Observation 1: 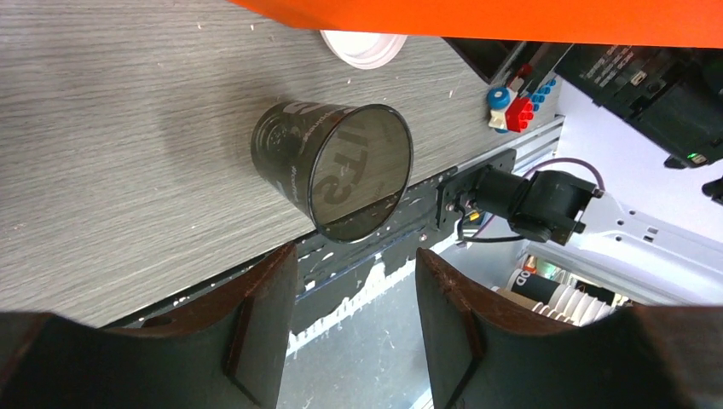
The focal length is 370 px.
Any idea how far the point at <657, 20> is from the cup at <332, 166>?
21.2 cm
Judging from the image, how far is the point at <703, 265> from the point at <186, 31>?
51.2 cm
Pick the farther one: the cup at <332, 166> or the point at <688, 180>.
the point at <688, 180>
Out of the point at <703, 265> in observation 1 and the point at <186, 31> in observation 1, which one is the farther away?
the point at <703, 265> in observation 1
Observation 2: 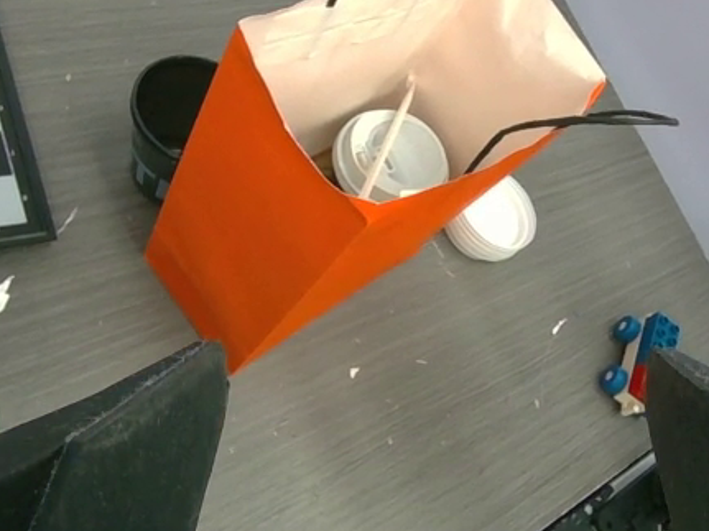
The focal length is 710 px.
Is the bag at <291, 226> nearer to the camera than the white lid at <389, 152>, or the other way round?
the bag
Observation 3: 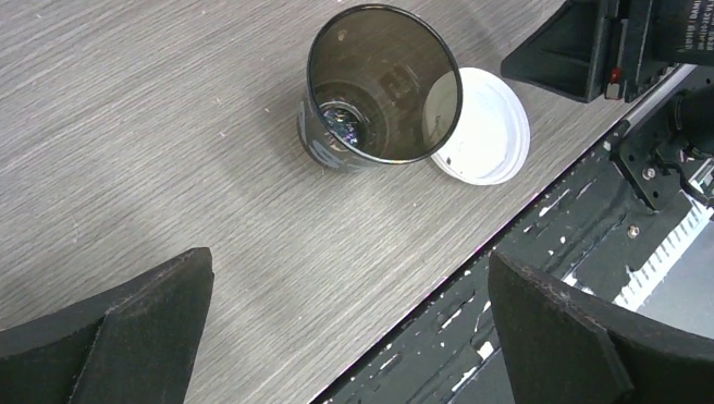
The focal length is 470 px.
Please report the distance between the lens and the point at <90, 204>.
27.9 cm
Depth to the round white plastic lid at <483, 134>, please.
36.7 cm
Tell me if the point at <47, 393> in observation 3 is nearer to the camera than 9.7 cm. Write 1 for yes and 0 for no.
1
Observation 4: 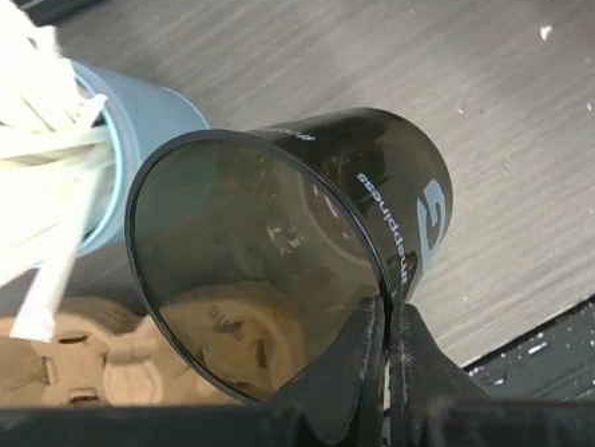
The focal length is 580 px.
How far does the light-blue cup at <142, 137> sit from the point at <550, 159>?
28.1 cm
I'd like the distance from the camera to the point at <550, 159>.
40.8 cm
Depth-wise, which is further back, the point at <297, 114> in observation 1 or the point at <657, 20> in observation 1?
the point at <297, 114> in observation 1
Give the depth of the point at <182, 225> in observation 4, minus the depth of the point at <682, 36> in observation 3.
-7.1 cm
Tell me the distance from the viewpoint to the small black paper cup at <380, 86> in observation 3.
31.3 cm
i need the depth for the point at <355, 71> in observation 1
31.2 cm
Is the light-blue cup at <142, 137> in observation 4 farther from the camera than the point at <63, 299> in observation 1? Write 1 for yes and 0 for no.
1
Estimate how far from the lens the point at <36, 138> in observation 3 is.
27.4 cm
